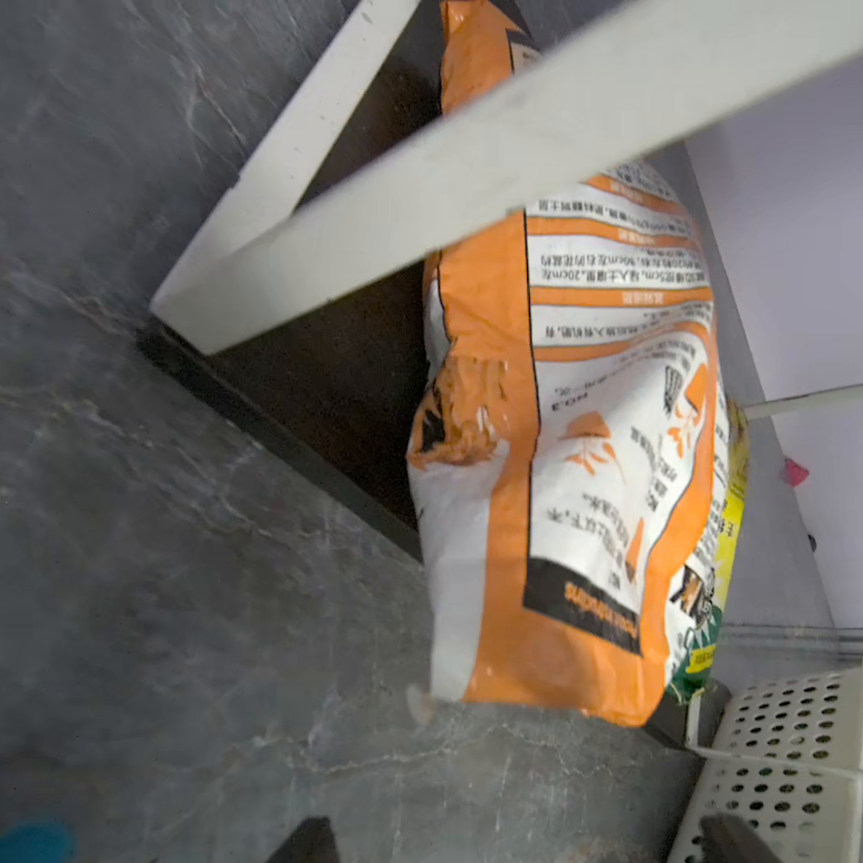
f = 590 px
Sharing only one half of the picture, right or left, which half would mostly show the orange-and-white bag at (572, 425)? right
Which thirds line could the orange-and-white bag at (572, 425) reach without crossing the centre of the frame: right or left? right
